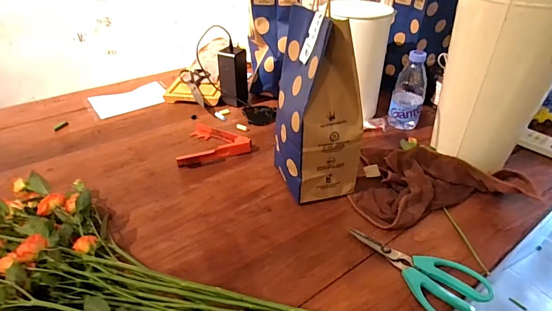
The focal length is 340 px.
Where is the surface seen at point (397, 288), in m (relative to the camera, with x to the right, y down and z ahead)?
(0.151, 0.165, 0.423)

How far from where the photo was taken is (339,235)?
1.609 ft

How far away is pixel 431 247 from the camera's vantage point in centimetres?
47.9

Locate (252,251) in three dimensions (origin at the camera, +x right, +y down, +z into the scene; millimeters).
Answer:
(-32, 131, 464)

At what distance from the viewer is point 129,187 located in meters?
0.57

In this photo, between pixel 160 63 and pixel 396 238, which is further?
pixel 160 63

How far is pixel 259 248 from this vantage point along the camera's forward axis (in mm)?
468

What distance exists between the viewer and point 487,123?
561 mm

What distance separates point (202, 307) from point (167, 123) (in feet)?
1.53

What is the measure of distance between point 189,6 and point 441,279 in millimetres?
1348

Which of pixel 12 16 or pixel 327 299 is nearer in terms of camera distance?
pixel 327 299

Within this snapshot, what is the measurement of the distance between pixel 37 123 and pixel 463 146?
848mm

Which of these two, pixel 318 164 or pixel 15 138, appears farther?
pixel 15 138

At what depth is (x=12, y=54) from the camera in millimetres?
1151

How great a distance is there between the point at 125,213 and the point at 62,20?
3.356 feet

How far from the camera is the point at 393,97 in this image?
0.72 metres

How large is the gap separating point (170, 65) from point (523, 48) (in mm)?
1282

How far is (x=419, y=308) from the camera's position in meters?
0.40

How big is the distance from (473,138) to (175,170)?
20.59 inches

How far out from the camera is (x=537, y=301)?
124.2cm

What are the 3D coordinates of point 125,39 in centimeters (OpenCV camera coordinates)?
(-59.2, -45.7, 133.7)

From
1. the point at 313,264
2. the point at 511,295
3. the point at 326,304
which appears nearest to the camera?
the point at 326,304

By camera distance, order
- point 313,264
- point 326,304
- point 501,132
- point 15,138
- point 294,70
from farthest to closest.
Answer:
point 15,138, point 501,132, point 294,70, point 313,264, point 326,304
